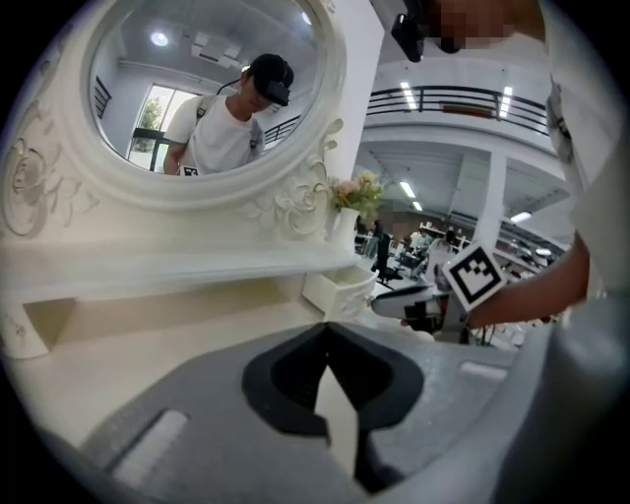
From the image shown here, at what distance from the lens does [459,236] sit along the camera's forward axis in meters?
4.07

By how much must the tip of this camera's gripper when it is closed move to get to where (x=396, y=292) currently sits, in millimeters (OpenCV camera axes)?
(112, 16, 105)

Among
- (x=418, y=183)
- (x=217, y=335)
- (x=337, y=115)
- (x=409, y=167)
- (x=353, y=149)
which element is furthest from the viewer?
(x=418, y=183)

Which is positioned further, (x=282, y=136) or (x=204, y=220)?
(x=282, y=136)

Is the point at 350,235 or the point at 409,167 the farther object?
the point at 409,167

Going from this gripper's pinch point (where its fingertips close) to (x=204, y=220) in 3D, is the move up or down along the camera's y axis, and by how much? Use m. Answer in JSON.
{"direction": "up", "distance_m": 0.096}

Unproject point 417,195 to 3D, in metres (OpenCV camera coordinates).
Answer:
(2.977, -1.637, 3.935)

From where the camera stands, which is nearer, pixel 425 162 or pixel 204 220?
pixel 204 220

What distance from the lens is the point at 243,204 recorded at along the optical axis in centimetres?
23.0

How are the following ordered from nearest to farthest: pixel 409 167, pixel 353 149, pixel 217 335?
pixel 217 335 → pixel 353 149 → pixel 409 167

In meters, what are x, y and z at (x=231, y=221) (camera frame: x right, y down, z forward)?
(-0.148, -0.045, 0.227)

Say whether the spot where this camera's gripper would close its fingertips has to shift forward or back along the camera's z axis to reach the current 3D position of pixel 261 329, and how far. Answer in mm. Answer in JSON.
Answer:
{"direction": "forward", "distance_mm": 77}

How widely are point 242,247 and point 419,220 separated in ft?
17.92

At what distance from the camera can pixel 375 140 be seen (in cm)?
202.1

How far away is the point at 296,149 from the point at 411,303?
1.068 ft

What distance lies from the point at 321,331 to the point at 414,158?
3419 mm

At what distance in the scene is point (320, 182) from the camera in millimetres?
338

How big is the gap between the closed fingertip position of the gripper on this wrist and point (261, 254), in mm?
151

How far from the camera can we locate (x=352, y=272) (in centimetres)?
32.5

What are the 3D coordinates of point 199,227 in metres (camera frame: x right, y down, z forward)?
(-0.183, -0.032, 0.189)

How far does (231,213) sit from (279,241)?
115 mm

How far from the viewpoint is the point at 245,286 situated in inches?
10.13

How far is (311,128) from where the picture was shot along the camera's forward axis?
0.835 ft

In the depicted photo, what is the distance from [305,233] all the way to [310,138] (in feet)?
0.69

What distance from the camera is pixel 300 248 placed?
30.3cm

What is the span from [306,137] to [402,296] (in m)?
0.33

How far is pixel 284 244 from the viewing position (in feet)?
0.98
